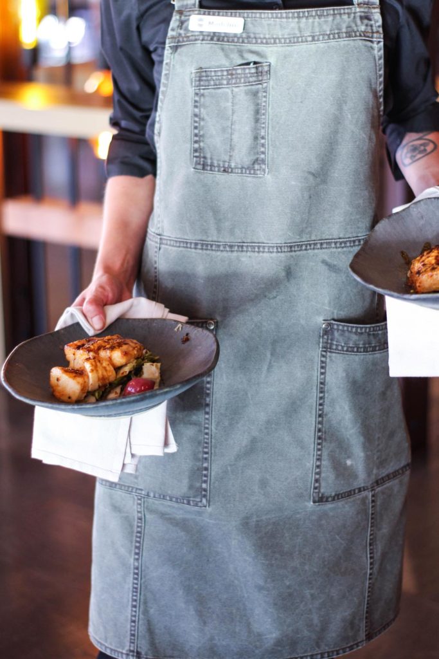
please estimate depth for the name tag
In m, please. Round it.

1.7 metres

What's the camera depth reading for the folded napkin @ x=103, y=432, in m? Round it.

1.6 metres

Measure the straight-line distance from the grilled chicken piece @ x=103, y=351 to the name tag @ x=216, y=24. In m, please. Round it.

0.5 metres

Would you say the grilled chicken piece @ x=103, y=351 sits under 3.7 metres away from the camera? Answer yes or no.

yes

Give an estimate of the distance between the point at x=132, y=562 and the point at x=208, y=282. In m, please. Round it.

0.4 metres

Say the depth of the point at x=208, y=282. In m, please. Round it.

1.7 metres

What distance separates the point at x=259, y=307 from the camera, in m? Round it.

1.7 metres

how far away is the folded napkin @ x=103, y=432 from the point at x=120, y=511
In m, please. Round it.

0.2 metres

